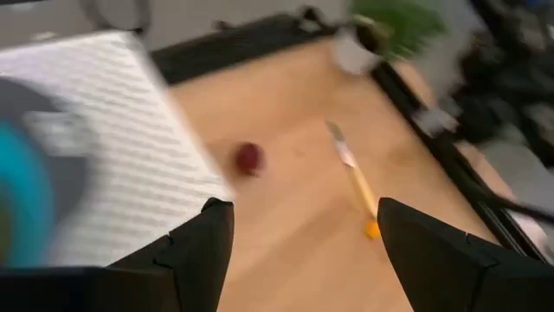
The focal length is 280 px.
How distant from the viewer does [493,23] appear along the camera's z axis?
0.87 m

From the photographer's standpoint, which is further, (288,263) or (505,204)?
(505,204)

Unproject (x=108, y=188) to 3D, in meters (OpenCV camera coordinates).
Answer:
(-0.146, 0.025, 0.238)

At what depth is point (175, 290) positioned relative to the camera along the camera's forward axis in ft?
0.20

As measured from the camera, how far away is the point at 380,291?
46.2cm

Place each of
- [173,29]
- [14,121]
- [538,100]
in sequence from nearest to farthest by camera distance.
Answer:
1. [14,121]
2. [538,100]
3. [173,29]

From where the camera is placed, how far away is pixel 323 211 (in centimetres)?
47.7

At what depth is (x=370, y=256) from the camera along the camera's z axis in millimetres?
480

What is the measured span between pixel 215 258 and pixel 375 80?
683mm

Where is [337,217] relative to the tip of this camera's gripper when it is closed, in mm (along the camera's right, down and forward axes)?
(90, 83, 374)

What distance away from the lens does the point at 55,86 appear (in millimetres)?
252

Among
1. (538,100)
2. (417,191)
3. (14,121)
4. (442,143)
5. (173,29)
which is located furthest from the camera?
(173,29)

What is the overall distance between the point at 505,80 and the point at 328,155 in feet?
0.92

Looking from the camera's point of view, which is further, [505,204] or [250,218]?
[505,204]

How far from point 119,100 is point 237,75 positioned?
0.28m

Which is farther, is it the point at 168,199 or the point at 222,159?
the point at 222,159

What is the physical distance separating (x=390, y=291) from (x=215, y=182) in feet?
1.23

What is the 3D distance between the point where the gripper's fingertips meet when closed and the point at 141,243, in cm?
18.2

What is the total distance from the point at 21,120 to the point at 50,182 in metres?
0.04

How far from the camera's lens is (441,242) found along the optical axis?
70 mm

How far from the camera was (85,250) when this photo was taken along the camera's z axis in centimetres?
21.4

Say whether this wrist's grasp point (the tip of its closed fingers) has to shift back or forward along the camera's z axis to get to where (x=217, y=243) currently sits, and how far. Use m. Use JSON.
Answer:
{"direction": "back", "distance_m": 0.024}

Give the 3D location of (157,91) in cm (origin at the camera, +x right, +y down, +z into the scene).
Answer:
(-12.7, -7.0, 29.2)

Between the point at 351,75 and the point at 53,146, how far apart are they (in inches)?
23.64

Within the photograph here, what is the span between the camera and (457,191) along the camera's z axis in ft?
2.11

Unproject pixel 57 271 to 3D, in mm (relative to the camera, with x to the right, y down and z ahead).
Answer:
(-29, 15, 36)

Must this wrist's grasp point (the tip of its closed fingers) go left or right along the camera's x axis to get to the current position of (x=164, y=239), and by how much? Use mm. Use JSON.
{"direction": "left", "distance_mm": 40}
